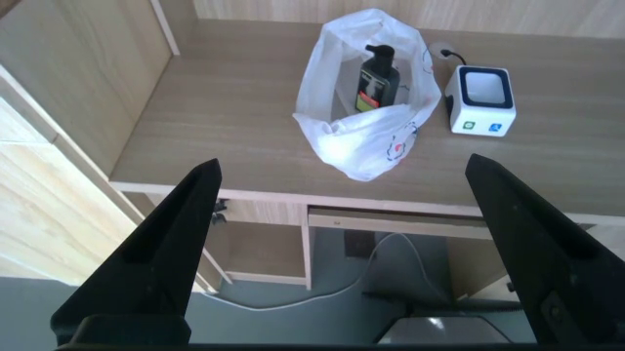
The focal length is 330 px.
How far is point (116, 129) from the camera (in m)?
0.520
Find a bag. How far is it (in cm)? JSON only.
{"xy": [376, 127], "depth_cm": 43.4}
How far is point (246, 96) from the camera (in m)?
0.611
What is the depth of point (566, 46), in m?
0.705
